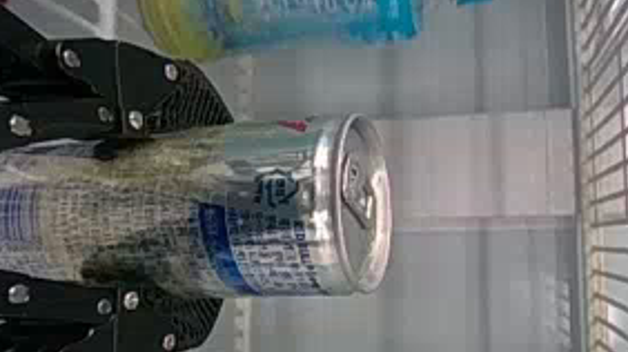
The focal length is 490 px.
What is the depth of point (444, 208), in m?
0.389
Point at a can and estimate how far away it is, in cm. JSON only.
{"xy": [237, 210], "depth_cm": 12.2}
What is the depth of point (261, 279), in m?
0.129
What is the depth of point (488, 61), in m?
0.407
